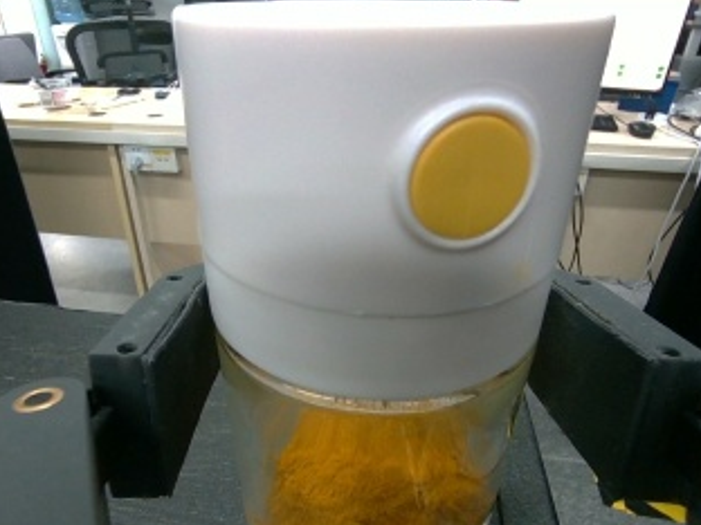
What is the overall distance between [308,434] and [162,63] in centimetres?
254.4

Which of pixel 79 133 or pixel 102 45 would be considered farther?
pixel 102 45

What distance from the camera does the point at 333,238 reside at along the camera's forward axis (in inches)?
2.39

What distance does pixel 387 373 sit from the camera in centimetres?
6.9

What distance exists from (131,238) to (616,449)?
5.881 feet

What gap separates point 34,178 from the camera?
5.374 feet

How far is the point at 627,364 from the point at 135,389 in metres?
0.077

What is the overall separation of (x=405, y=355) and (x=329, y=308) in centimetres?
1.3

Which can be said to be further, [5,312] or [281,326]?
[5,312]

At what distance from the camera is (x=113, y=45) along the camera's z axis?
6.784 ft

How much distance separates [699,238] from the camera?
120.7 cm

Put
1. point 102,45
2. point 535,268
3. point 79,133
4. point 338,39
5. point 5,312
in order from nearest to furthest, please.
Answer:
point 338,39, point 535,268, point 5,312, point 79,133, point 102,45

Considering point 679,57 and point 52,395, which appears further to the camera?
point 679,57

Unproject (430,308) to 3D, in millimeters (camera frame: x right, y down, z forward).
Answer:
(10, 6, 66)

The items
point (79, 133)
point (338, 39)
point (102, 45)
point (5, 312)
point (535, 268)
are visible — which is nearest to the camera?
point (338, 39)

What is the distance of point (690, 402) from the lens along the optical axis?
0.076 meters

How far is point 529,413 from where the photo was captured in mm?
193

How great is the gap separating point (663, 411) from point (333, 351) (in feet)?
0.171

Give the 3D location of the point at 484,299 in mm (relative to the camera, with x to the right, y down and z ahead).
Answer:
(18, 5, 68)

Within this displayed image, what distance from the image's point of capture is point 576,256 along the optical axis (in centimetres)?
151.4

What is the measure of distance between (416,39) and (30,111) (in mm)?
2000

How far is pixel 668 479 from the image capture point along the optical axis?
0.080 metres

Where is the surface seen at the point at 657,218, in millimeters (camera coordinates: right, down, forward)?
(887, -127, 1455)
